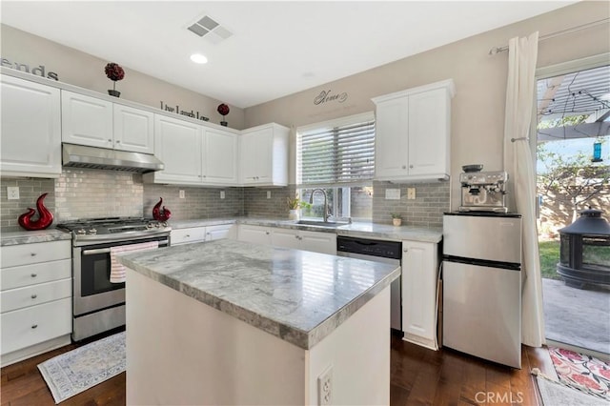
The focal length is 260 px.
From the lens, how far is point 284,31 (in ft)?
7.91

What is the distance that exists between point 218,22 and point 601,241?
11.7 ft

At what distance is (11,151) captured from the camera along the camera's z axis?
214 cm

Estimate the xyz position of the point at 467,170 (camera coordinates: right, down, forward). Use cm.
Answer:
(138, -28, 224)

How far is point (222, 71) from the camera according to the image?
3150mm

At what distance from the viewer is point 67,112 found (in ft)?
7.91

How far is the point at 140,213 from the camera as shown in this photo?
320 cm

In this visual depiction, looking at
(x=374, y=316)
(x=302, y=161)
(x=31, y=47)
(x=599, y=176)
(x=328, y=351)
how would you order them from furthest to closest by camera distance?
1. (x=302, y=161)
2. (x=31, y=47)
3. (x=599, y=176)
4. (x=374, y=316)
5. (x=328, y=351)

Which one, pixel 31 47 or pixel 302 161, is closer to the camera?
pixel 31 47

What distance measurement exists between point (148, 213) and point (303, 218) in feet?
6.54

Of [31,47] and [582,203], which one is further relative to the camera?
[31,47]

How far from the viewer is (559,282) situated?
220cm

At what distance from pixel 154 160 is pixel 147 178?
1.18ft

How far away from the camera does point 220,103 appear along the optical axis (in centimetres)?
412

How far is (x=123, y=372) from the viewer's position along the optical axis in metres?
1.88

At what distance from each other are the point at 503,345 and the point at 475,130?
5.95 feet

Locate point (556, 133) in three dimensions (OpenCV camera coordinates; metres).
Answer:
(2.09, -0.57, 2.19)

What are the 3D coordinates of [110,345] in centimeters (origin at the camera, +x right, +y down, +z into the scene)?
(-164, 120, 222)

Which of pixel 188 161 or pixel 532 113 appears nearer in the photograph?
pixel 532 113

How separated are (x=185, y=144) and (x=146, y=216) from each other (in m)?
1.02

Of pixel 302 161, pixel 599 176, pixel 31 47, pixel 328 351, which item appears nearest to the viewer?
pixel 328 351

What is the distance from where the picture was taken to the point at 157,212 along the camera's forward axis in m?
3.23

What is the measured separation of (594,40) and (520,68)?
1.53ft
